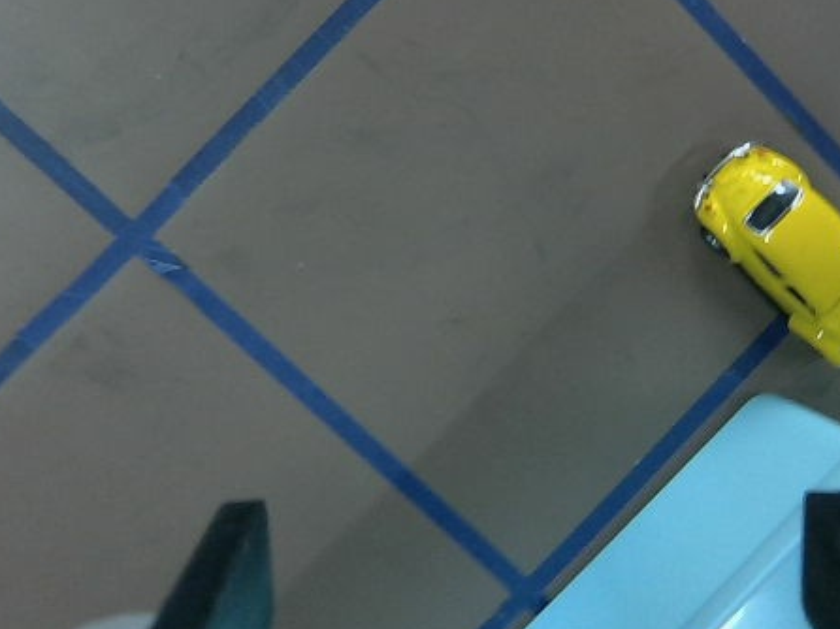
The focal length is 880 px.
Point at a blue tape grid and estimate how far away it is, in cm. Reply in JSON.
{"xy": [132, 241], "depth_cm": 36.4}
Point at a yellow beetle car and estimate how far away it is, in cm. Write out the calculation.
Location: (759, 209)
Edges: (761, 287), (838, 213)
Size in pixels = sqrt((838 - 761)^2 + (287 - 213)^2) = 107 px
Actual size: about 4.5 cm
Distance from the camera = focal length * actual size / size in pixels = 880 * 4.5 / 107 = 37.0 cm
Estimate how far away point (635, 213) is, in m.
0.388
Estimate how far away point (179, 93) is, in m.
0.360
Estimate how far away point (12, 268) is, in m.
0.359
